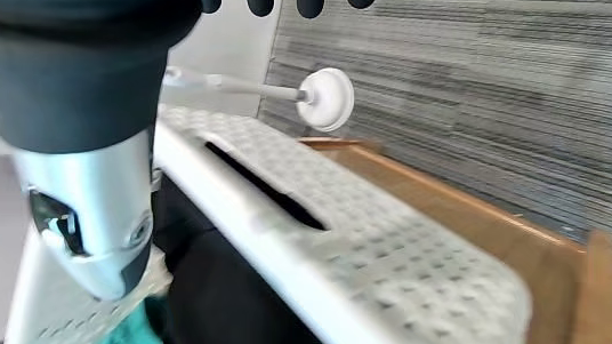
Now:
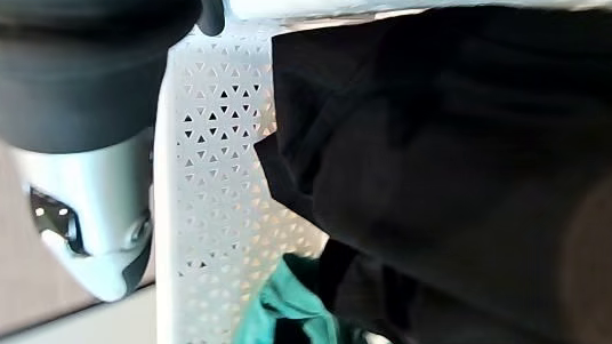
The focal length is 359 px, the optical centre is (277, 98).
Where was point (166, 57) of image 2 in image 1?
on the gripper
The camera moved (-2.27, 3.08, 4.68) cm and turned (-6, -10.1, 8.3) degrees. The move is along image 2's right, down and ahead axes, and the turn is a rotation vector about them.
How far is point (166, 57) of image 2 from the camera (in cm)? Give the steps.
Match in image 1: it moves with the camera, so can't triangulate
Depth ≈ 7.0 cm
